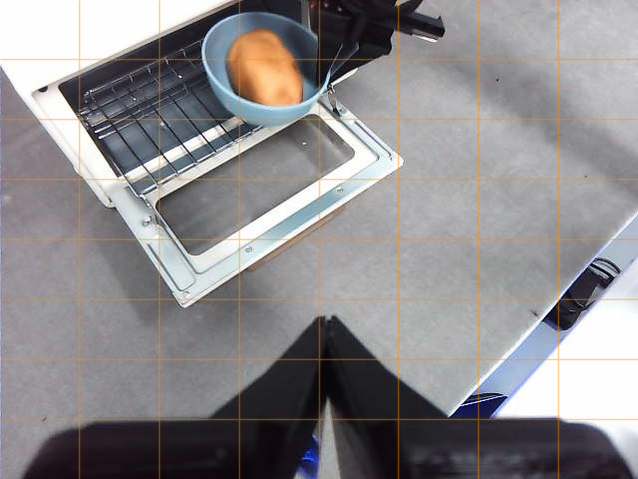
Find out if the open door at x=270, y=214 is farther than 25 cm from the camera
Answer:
yes
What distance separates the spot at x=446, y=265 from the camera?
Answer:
The depth is 51.3 cm.
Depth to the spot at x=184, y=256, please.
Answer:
Estimated at 46.1 cm.
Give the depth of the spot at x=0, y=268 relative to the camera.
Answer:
Its depth is about 49.8 cm.
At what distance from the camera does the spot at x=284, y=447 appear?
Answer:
Maybe 7.1 cm.
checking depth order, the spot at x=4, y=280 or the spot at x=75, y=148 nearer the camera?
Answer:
the spot at x=75, y=148
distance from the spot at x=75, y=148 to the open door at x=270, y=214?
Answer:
19.3 cm
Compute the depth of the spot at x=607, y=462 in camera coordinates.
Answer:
5.2 cm.
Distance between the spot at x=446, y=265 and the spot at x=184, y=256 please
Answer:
It's about 28.5 cm.
